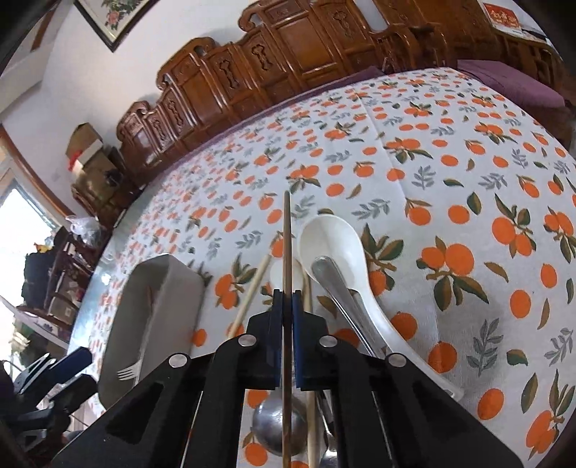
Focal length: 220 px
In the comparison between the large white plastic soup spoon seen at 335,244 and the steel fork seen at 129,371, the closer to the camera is the large white plastic soup spoon.
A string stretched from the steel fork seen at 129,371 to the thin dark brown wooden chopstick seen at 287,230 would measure 28.3 cm.
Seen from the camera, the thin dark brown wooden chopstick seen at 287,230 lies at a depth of 15.5 cm.
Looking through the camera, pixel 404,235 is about 16.7 cm away.
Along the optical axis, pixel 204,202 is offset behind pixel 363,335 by 25.6 cm.
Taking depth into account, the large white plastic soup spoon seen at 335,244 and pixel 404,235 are 6.0 cm apart.
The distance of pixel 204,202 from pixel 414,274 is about 36.7 cm.
